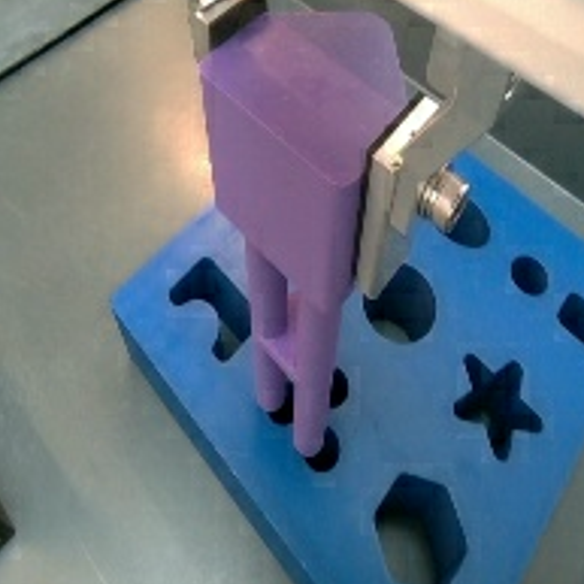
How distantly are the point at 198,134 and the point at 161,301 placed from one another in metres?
0.16

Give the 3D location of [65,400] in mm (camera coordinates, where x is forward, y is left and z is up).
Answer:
(290, 142, -51)

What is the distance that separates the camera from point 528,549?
0.21 metres

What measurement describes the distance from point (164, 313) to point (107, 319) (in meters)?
0.08

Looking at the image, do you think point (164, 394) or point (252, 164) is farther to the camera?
point (164, 394)

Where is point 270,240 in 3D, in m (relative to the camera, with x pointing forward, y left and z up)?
(0.140, 0.006, 0.011)

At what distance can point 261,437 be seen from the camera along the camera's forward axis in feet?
0.77

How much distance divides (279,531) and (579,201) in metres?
0.31

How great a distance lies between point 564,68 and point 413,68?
0.39m

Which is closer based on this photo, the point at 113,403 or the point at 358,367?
the point at 358,367

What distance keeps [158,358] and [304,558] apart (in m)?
0.11

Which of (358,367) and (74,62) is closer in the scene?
(358,367)

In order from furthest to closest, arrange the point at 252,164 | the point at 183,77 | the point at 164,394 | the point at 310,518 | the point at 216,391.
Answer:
the point at 183,77 > the point at 164,394 > the point at 216,391 > the point at 310,518 > the point at 252,164

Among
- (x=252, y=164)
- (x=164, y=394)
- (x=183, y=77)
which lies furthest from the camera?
(x=183, y=77)

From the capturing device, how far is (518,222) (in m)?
0.30

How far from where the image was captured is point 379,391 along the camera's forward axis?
24.5 centimetres

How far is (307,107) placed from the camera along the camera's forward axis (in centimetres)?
12.1

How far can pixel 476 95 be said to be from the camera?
0.09 m

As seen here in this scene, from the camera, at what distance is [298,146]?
0.376 feet

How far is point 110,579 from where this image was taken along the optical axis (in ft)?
0.81

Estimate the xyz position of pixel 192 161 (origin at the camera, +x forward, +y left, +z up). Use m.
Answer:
(0.380, 0.081, 0.079)

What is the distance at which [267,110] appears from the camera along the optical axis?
12.0 cm
